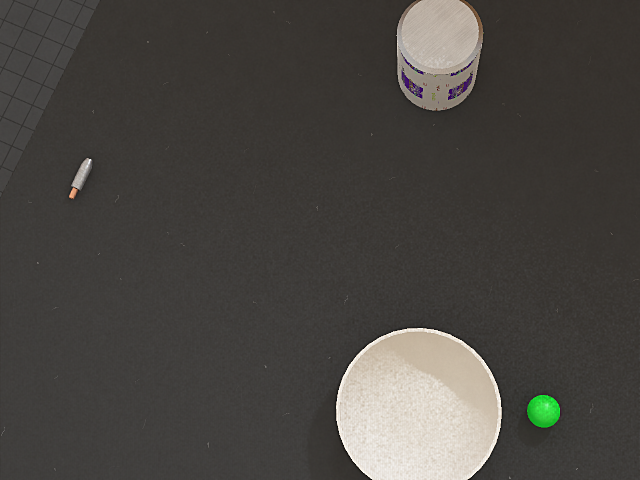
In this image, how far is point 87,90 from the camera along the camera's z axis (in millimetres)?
1065

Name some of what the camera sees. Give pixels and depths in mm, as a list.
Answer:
- plug [81,177]: 1038 mm
- ball [543,411]: 946 mm

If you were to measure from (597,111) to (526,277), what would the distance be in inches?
6.78

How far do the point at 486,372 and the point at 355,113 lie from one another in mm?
277

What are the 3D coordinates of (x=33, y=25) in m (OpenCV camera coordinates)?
(-0.486, -0.364, 1.845)

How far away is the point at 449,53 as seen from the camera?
0.93 m

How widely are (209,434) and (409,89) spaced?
1.200 ft

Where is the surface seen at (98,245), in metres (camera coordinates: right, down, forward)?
(-0.211, 0.005, 1.035)

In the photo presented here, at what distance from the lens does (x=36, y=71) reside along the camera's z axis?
6.000 feet

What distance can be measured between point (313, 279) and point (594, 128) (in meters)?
0.30

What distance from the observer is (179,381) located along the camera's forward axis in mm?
1004

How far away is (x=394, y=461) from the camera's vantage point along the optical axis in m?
0.96

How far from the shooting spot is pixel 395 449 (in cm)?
97.3

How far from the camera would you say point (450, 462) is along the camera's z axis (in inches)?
37.65

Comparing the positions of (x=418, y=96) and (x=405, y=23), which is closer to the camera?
(x=405, y=23)

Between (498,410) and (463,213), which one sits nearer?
(498,410)

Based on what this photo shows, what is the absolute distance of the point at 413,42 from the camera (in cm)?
93.2
